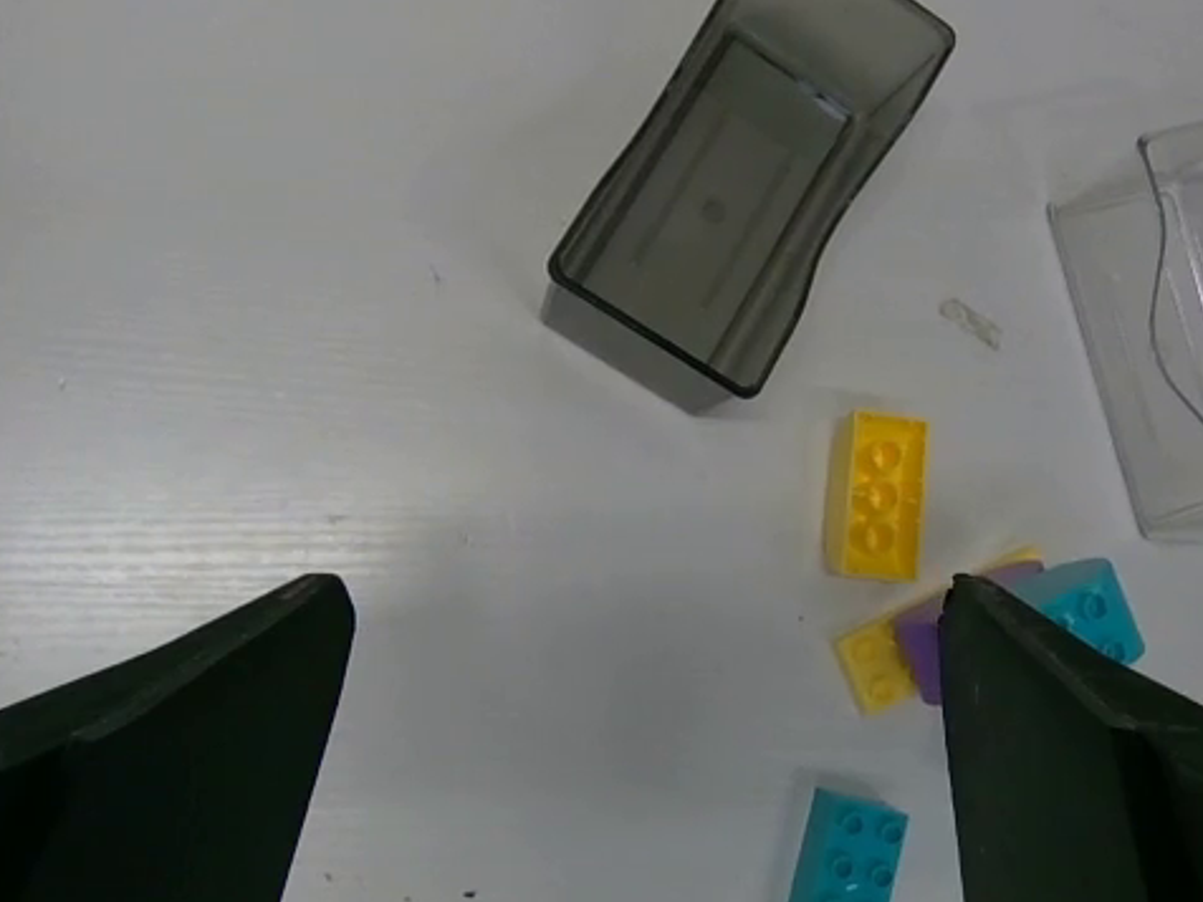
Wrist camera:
(1) is the yellow brick @ (880, 451) thinner than 0.02 meters across
Solution: No
(2) Give the depth of the smaller teal brick @ (850, 847) relative to the camera. Report lengths in meters.
Solution: Approximately 0.366 meters
(3) I want to know how far the purple brick @ (918, 622) is from the camera. Report lengths in meters.
Solution: Approximately 0.380 meters
(4) Let me know the length of the yellow brick @ (880, 451). Report lengths in meters.
Solution: Approximately 0.063 meters
